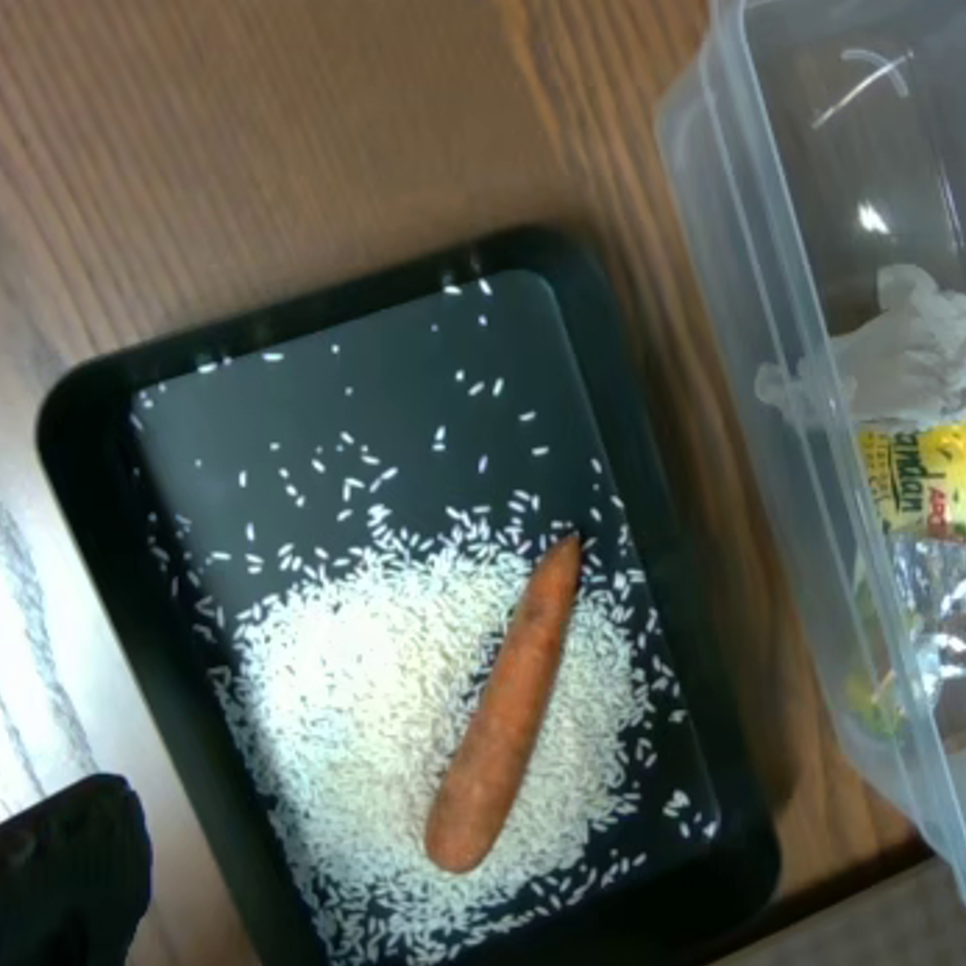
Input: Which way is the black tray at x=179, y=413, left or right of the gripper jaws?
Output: My answer: left.
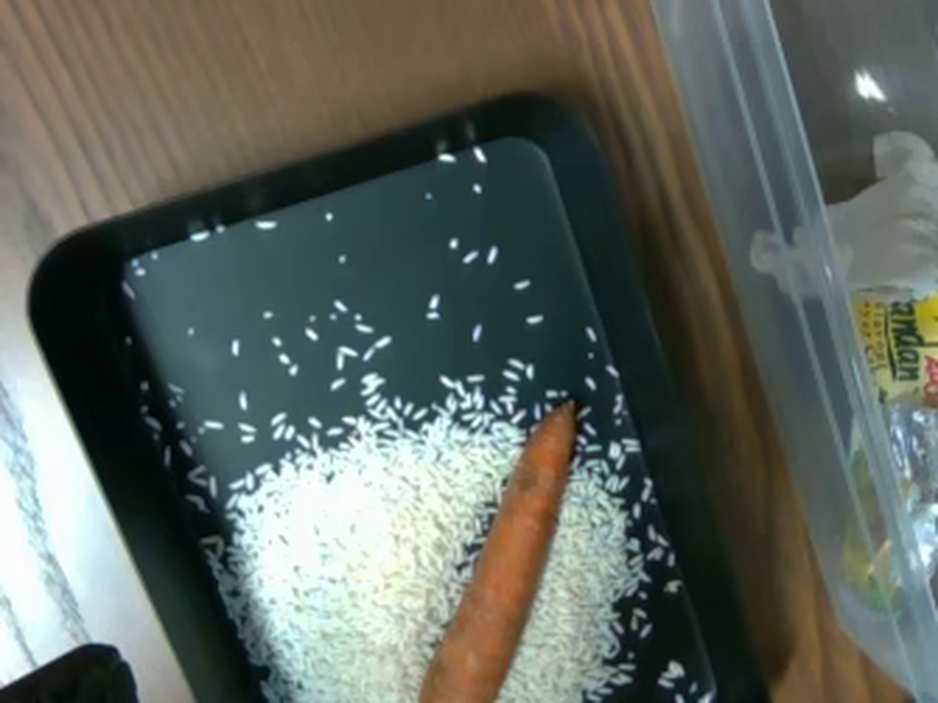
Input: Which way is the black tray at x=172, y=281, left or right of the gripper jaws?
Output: My answer: left.
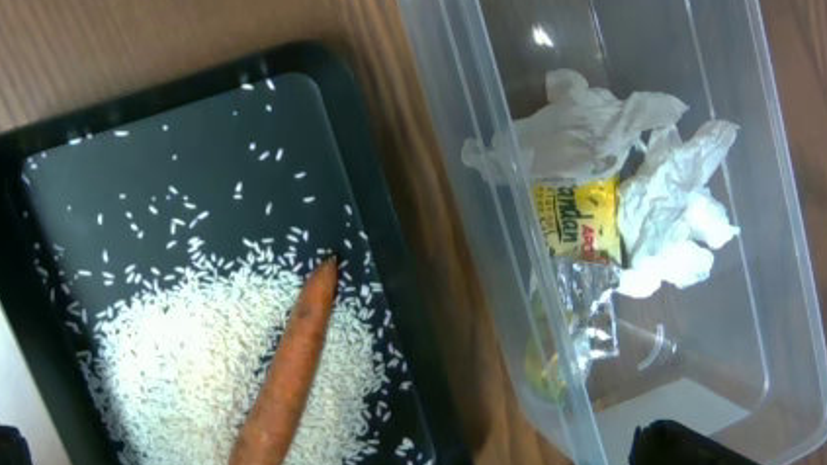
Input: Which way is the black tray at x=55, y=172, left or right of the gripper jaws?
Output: My answer: left.
